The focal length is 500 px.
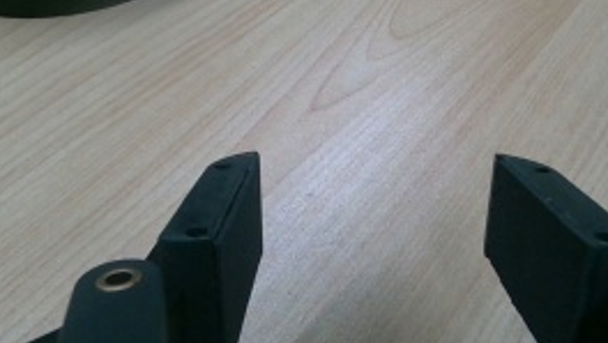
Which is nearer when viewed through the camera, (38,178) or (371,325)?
(371,325)

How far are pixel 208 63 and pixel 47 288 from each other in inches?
3.57

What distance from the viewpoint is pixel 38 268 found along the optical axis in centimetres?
13.8

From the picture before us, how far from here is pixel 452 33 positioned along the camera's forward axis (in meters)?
0.182

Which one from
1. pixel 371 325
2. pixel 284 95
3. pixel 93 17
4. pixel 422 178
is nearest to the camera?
pixel 371 325

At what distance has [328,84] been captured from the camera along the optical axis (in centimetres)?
17.1

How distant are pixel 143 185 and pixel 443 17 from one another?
0.125 metres

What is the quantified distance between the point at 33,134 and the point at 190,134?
0.172ft

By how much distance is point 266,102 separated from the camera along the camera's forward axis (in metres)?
0.168

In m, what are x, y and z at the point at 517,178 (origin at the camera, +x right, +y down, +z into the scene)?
(0.037, 0.001, 0.086)

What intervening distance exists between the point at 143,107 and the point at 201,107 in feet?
0.065

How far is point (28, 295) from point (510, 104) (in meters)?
0.153

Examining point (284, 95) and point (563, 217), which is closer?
point (563, 217)

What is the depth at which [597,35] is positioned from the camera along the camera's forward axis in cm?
17.7

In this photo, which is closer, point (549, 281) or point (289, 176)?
point (549, 281)

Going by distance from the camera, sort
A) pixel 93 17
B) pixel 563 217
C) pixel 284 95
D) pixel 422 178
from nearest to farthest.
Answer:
pixel 563 217 < pixel 422 178 < pixel 284 95 < pixel 93 17

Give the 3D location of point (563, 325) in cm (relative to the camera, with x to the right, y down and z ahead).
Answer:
(3.9, 2.3, 7.3)

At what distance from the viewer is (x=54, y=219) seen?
147 millimetres

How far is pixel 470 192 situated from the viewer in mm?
143

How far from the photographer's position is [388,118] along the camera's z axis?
16.1 cm

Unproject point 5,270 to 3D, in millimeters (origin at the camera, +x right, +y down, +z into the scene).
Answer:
(-81, 27, 139)

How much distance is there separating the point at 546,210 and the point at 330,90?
0.103 metres

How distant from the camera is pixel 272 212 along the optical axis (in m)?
0.144
